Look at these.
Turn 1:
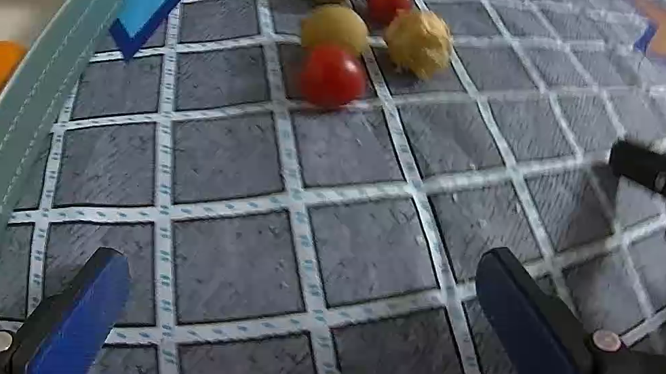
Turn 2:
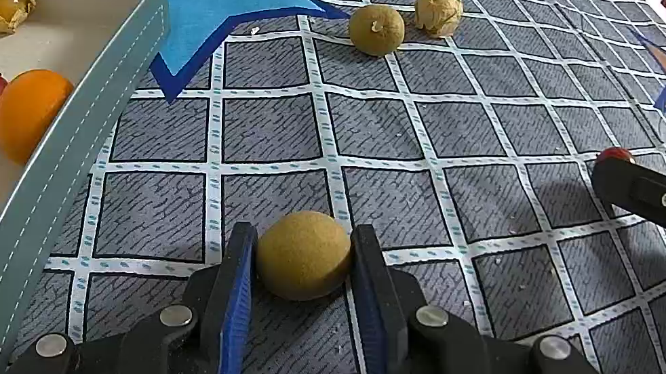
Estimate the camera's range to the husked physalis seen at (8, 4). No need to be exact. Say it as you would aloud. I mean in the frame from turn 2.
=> seventeen centimetres
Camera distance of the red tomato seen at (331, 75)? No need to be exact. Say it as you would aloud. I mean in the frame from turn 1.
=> fifteen centimetres
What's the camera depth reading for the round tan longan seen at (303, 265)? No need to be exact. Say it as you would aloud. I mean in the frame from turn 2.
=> ten centimetres
